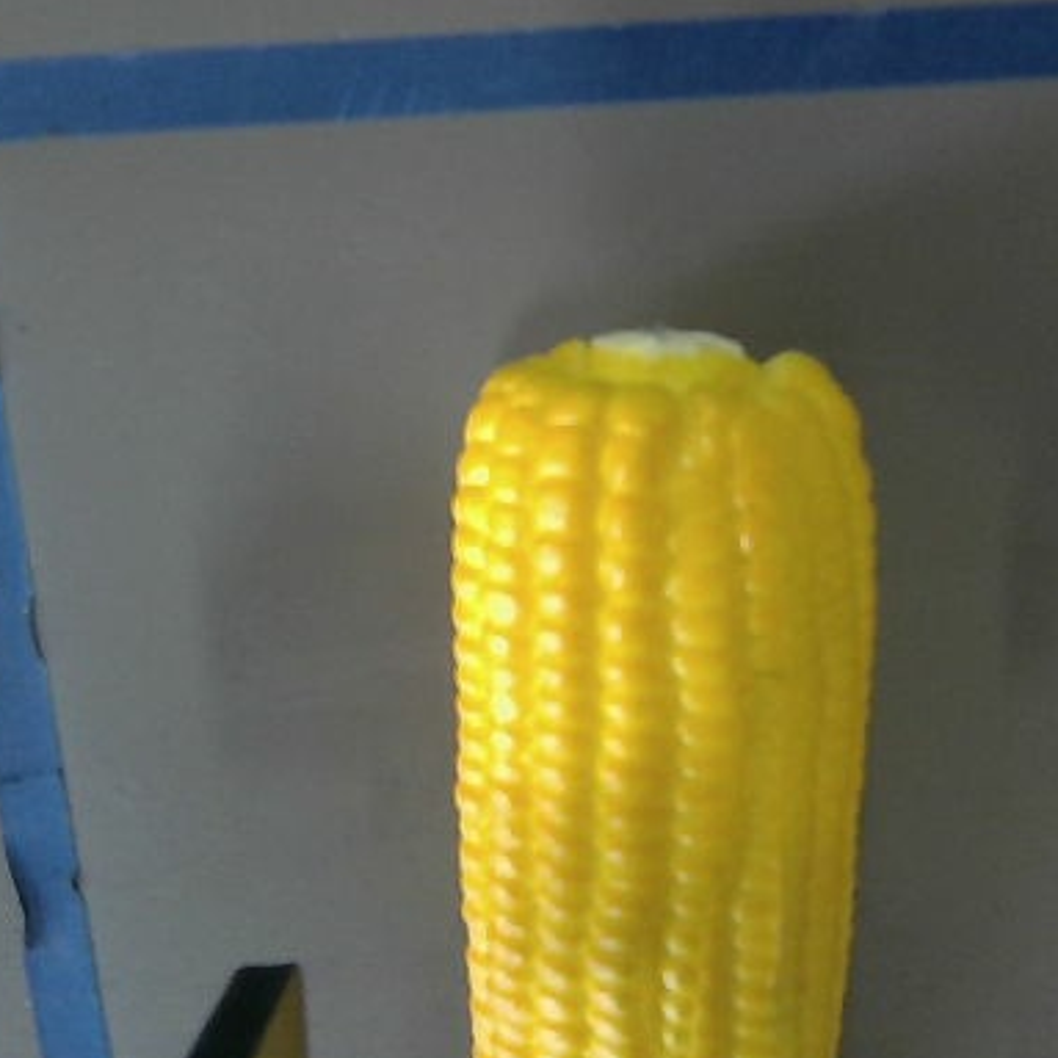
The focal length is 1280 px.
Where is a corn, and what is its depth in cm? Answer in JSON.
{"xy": [661, 490], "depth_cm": 13.9}
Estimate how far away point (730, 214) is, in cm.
17.3
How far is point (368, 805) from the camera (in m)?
0.189
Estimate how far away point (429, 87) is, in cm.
16.6
